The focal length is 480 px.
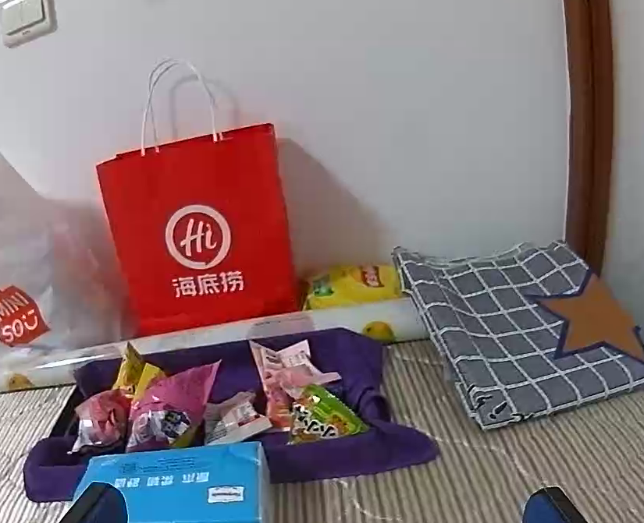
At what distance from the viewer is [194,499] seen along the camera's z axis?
29.8 cm

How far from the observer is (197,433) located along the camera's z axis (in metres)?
0.42

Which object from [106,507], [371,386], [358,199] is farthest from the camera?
[358,199]

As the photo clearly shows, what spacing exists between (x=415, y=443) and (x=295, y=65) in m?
0.50

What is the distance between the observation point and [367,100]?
0.64m

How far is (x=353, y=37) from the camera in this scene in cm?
60.8

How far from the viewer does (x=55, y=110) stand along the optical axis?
602 mm

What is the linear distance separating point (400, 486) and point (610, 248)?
538 mm

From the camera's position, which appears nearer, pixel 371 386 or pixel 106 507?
pixel 106 507

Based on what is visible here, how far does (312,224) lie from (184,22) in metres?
0.35

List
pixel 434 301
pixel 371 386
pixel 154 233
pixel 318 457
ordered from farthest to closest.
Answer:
pixel 154 233 > pixel 434 301 > pixel 371 386 > pixel 318 457

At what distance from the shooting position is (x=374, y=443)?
381 mm

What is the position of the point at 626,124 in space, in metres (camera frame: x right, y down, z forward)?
(0.427, -0.218, 0.572)

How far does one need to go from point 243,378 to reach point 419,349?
0.21 m

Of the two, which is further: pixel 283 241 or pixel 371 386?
pixel 283 241

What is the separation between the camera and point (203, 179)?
1.840 ft

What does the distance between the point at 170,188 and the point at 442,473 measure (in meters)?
0.44

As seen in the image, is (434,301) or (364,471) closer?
(364,471)

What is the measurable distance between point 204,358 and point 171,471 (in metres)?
0.24

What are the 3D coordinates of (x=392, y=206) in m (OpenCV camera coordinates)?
(0.103, -0.083, 0.705)

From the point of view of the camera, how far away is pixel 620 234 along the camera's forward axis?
62.8 cm

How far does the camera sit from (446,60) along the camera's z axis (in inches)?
24.67

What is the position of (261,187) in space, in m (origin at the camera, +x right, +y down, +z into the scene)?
(-0.071, -0.089, 0.565)
